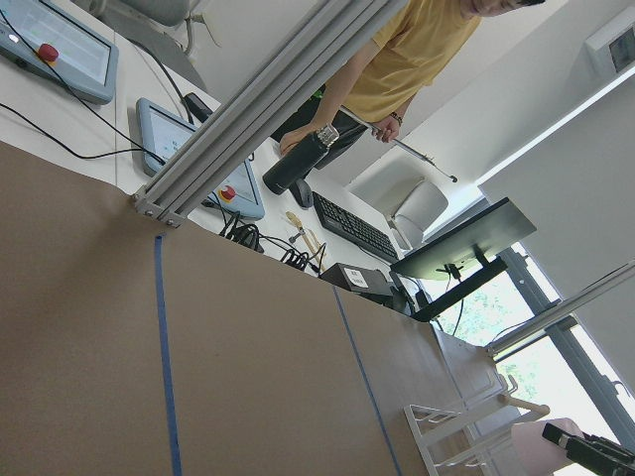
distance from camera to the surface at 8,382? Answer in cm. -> 36.1 cm
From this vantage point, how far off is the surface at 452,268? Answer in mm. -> 1317 mm
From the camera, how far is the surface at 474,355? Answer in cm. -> 133.6 cm
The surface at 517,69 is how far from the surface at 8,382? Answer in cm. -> 248.4 cm
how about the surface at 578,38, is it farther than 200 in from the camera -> No
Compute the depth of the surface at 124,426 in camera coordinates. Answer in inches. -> 16.2 in
